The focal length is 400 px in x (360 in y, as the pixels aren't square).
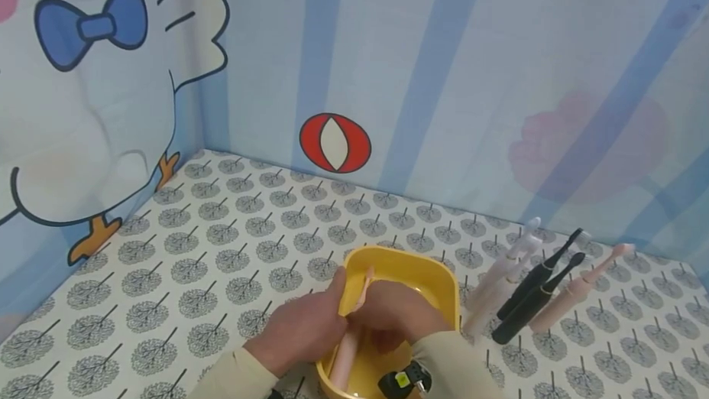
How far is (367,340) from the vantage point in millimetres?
519

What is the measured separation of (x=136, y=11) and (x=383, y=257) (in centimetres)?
47.2

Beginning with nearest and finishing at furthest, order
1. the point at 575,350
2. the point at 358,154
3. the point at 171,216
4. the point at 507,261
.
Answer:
the point at 507,261, the point at 575,350, the point at 171,216, the point at 358,154

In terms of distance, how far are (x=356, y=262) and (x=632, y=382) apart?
42.5cm

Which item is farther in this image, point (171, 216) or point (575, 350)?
point (171, 216)

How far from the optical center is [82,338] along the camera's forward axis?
1.514 ft

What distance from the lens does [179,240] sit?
0.604 m

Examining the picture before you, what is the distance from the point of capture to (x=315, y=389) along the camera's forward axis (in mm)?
465

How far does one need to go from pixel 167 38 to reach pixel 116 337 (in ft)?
1.564

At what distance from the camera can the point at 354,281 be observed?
1.960 ft

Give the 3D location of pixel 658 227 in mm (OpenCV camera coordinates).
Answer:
(560, 56, 739)

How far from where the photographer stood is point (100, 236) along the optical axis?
22.28 inches

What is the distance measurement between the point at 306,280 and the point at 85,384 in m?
0.294

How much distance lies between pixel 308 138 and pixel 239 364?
496 mm

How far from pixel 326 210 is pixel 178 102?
13.21 inches

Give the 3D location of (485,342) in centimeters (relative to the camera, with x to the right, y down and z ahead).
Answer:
(18.4, 22.4, 55.7)

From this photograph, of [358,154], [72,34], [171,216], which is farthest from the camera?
[358,154]

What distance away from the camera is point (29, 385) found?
413mm

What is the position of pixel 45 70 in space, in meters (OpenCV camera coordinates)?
(-0.309, -0.143, 0.393)

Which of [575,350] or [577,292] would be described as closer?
[577,292]

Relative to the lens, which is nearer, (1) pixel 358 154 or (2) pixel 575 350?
(2) pixel 575 350

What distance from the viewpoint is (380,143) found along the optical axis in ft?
2.401

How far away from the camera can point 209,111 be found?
754 mm
